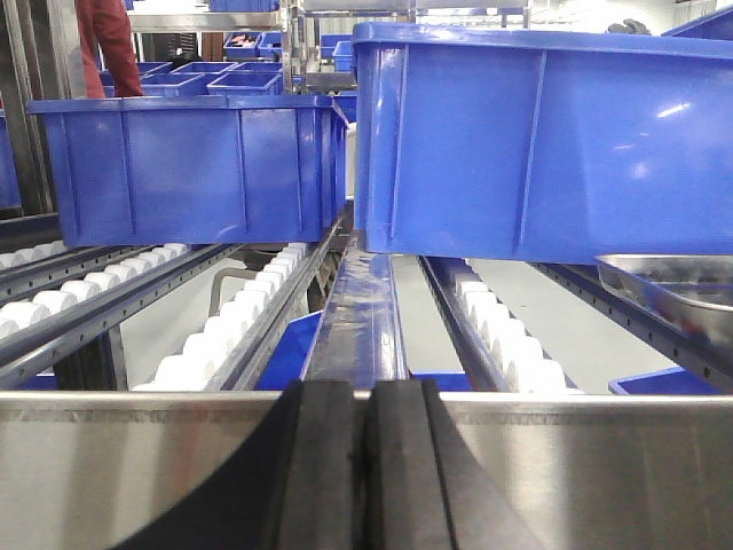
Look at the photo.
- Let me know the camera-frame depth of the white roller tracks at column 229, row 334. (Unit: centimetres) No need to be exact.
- 36 centimetres
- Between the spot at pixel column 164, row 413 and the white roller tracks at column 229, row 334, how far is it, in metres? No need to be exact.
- 0.19 metres
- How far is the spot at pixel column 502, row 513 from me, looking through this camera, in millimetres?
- 70 millimetres
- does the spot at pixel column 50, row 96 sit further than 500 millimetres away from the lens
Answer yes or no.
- yes
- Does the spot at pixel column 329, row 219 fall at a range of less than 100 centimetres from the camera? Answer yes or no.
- yes
